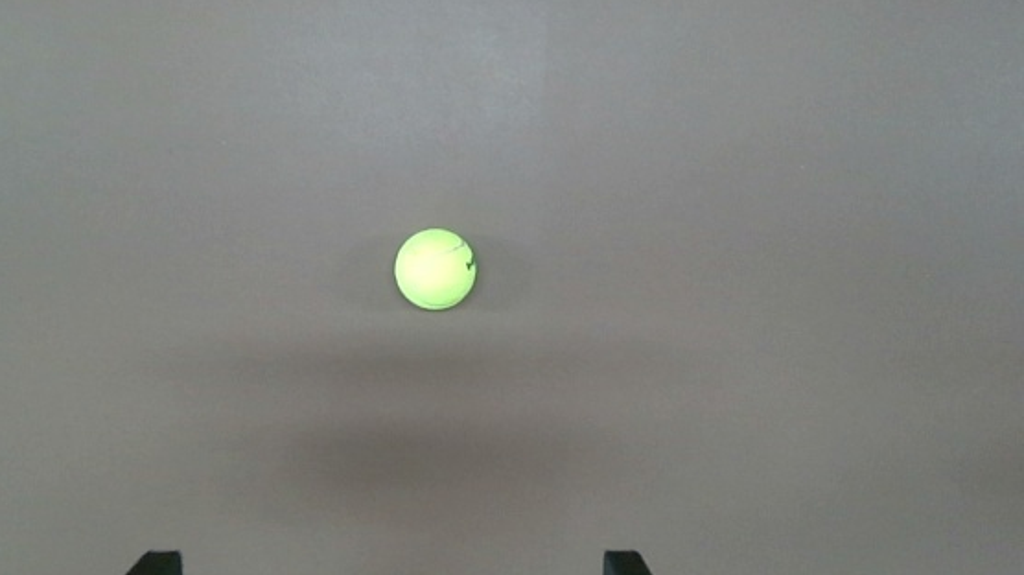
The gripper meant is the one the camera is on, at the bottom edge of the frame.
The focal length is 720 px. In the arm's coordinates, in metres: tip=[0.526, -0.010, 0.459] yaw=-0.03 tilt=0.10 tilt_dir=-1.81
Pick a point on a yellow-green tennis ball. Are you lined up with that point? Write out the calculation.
Yellow-green tennis ball: pixel (435, 269)
Spot straight below the gripper: (437, 278)
Gap right in the image ≈ -0.001 m
Gap up in the image ≈ 0.007 m
Image right, in the arm's axes = (cos(yaw), sin(yaw)) = (cos(-0.03), sin(-0.03)) = (1.000, -0.030)
Image up, in the arm's axes = (-sin(yaw), cos(yaw)) = (0.030, 1.000)
Move = gap right × image right + gap up × image up = -0.001 × (1.000, -0.030) + 0.007 × (0.030, 1.000) = (-0.001, 0.007) m
New position = tip + move = (0.526, -0.010) + (-0.001, 0.007) = (0.525, -0.003) m
Length of the move = √((-0.001)² + 0.007²) = 0.007 m
Lined up (within 0.02 m)? 0.007 < 0.02, so yes
